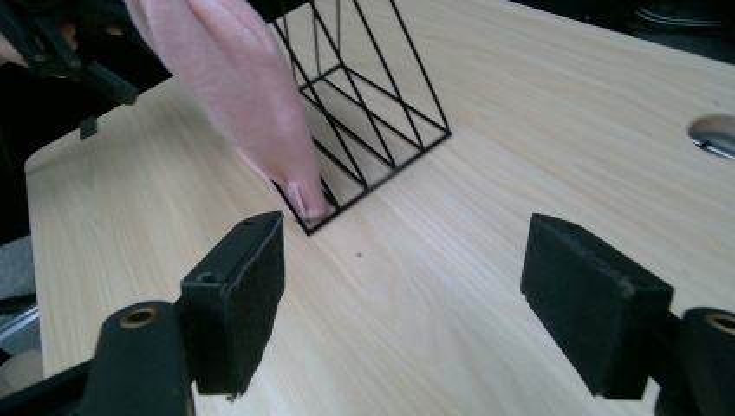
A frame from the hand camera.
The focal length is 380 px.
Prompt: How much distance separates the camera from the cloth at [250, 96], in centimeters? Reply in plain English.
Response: I'd estimate 23.9 centimeters.

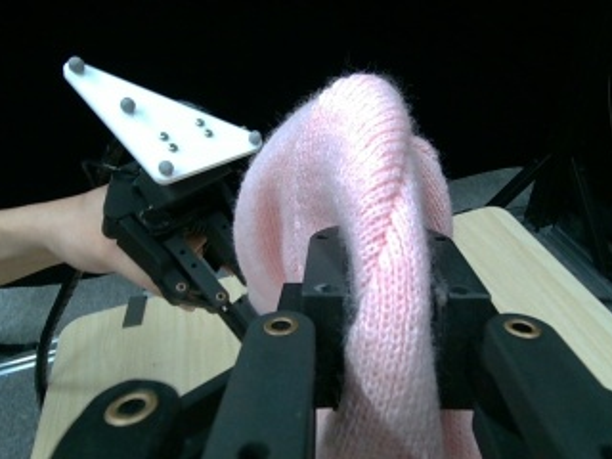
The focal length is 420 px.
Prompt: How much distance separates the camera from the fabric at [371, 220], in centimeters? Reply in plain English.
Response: I'd estimate 8.3 centimeters.

